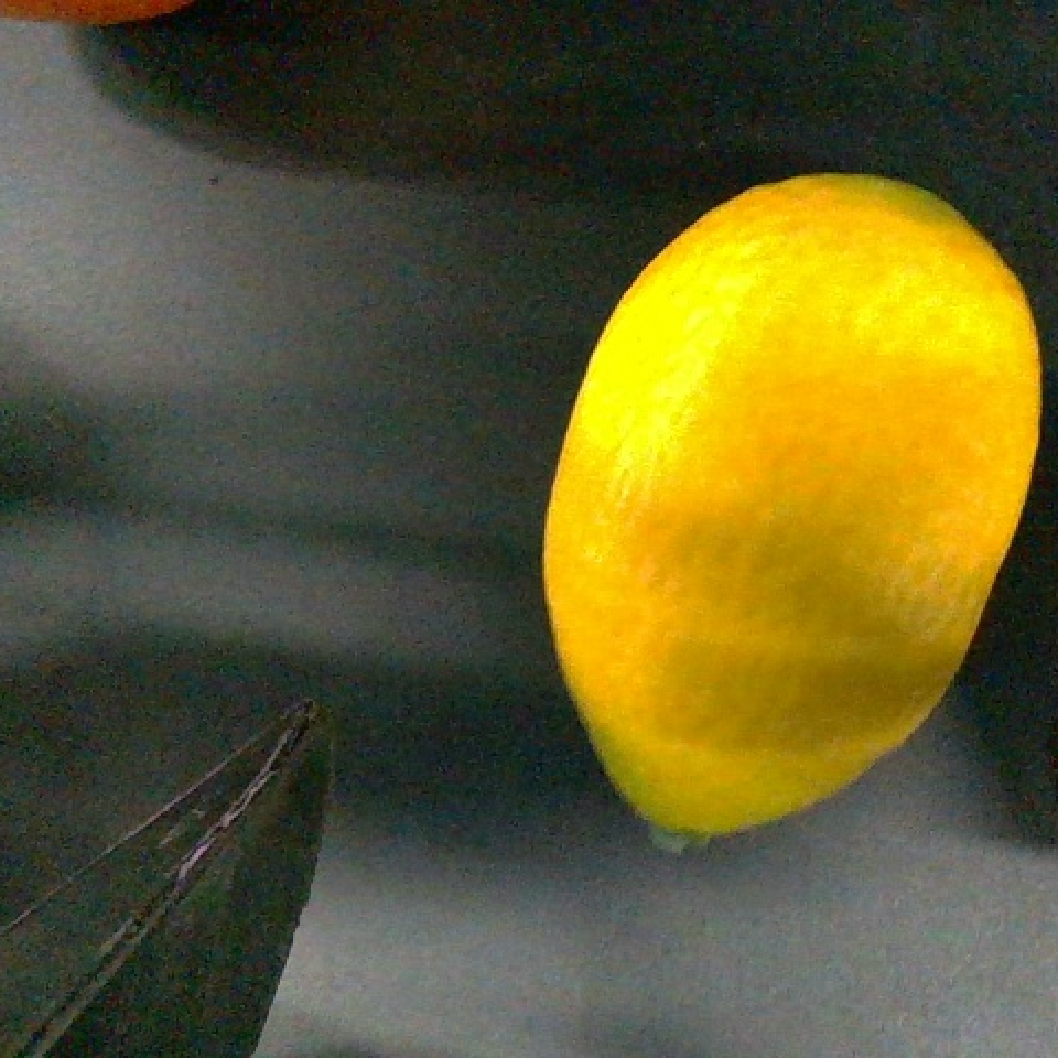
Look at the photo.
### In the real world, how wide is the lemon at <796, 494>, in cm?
5.0cm

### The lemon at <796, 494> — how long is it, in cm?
7.8cm

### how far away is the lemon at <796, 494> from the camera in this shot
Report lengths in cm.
8.7cm

